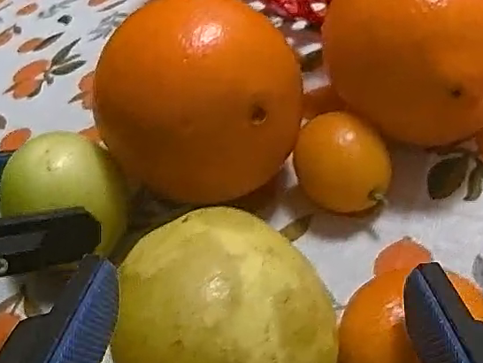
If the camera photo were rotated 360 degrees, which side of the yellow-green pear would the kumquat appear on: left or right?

Right.

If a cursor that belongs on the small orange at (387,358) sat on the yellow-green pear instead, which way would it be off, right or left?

Left.

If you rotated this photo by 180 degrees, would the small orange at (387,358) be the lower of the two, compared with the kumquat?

No.

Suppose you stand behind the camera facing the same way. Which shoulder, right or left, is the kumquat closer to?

Right.

